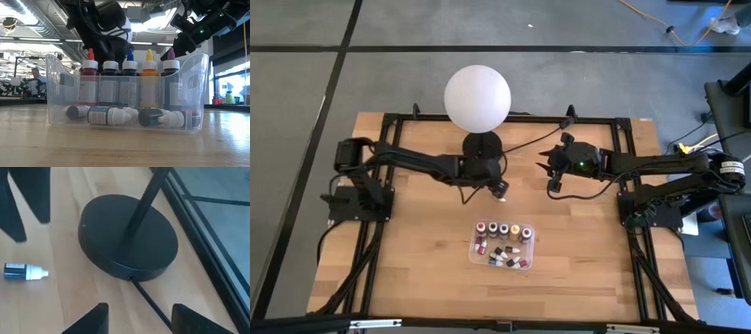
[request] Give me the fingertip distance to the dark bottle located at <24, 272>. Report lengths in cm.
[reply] 19.9 centimetres
